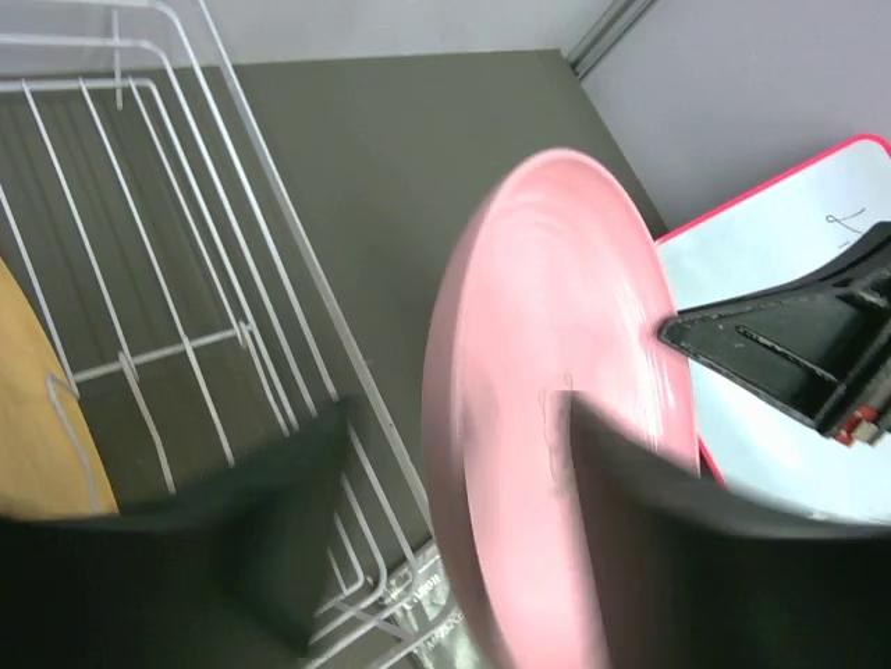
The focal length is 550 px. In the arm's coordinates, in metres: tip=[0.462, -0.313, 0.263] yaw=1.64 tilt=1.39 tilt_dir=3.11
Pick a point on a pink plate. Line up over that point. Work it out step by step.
Pink plate: pixel (554, 300)
Where the gripper would land: (277, 523)
Offset right in the picture: about 0.065 m
Offset up in the picture: about 0.070 m
Picture right, in the arm's axes = (cos(yaw), sin(yaw)) = (cos(1.64), sin(1.64)) = (-0.069, 0.998)
Picture up, in the arm's axes = (-sin(yaw), cos(yaw)) = (-0.998, -0.069)
Move = offset right * picture right + offset up * picture up = 0.065 * (-0.069, 0.998) + 0.070 * (-0.998, -0.069) = (-0.074, 0.060) m
Goal = tip + move = (0.462, -0.313) + (-0.074, 0.060) = (0.388, -0.253) m
Distance to move = sqrt((-0.074)^2 + 0.060^2) = 0.095 m
Lined up to begin with (within 0.02 m)? 0.095 >= 0.02, so no
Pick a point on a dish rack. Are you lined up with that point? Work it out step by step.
Dish rack: pixel (146, 205)
Where the gripper would land: (277, 523)
Offset right in the picture: about -0.120 m
Offset up in the picture: about 0.190 m
Picture right, in the arm's axes = (cos(yaw), sin(yaw)) = (cos(1.64), sin(1.64)) = (-0.069, 0.998)
Picture up, in the arm's axes = (-sin(yaw), cos(yaw)) = (-0.998, -0.069)
Move = offset right * picture right + offset up * picture up = -0.120 * (-0.069, 0.998) + 0.190 * (-0.998, -0.069) = (-0.181, -0.133) m
Goal = tip + move = (0.462, -0.313) + (-0.181, -0.133) = (0.281, -0.446) m
Distance to move = sqrt((-0.181)^2 + (-0.133)^2) = 0.225 m
Lined up (within 0.02 m)? 0.225 >= 0.02, so no
